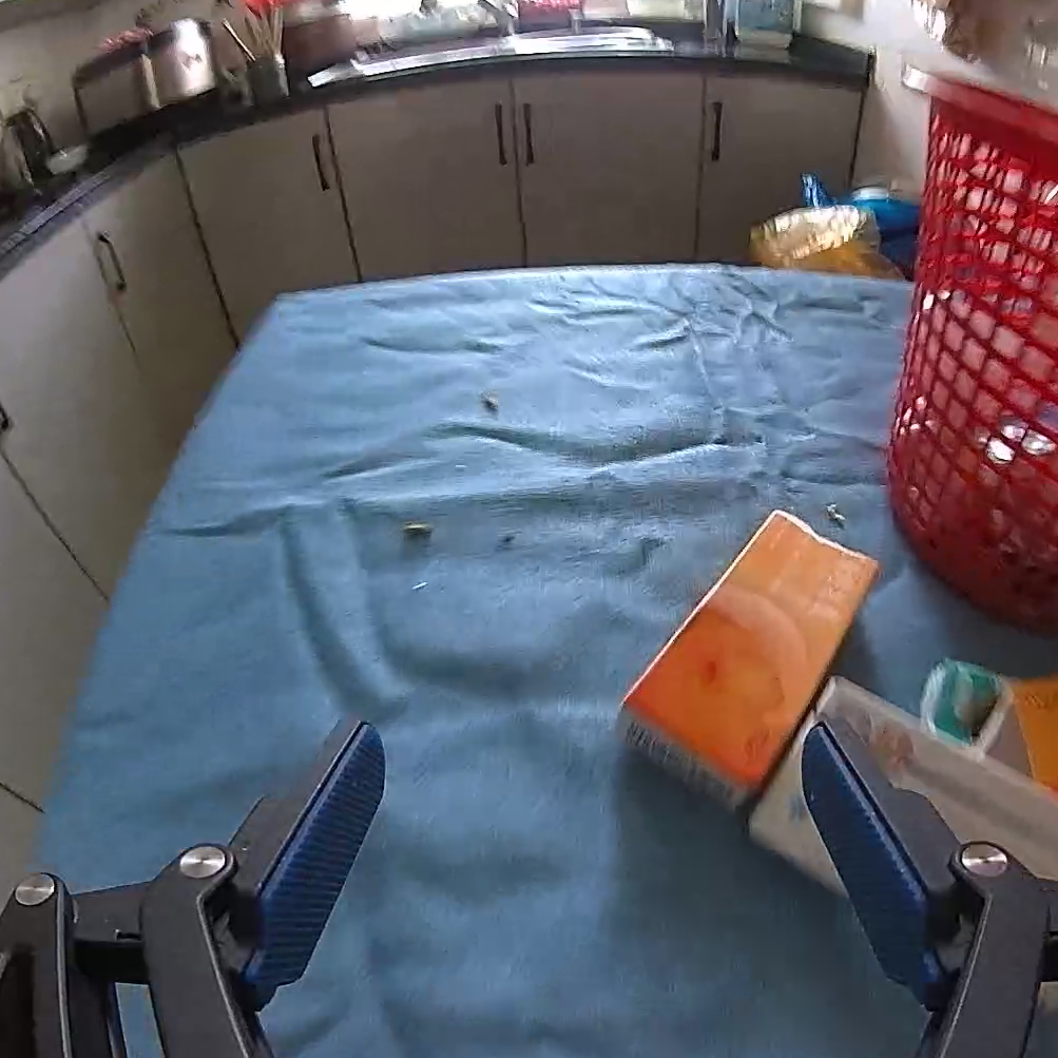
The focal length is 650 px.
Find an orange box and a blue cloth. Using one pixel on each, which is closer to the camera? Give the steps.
Orange box: pixel (718, 700), depth ≈ 18.6 cm
Blue cloth: pixel (566, 1001), depth ≈ 15.0 cm
Compare the depths: 15.0 < 18.6
Closer to the camera: blue cloth
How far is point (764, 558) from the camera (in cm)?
22.2
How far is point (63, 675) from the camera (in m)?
0.74
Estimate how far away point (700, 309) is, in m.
0.38
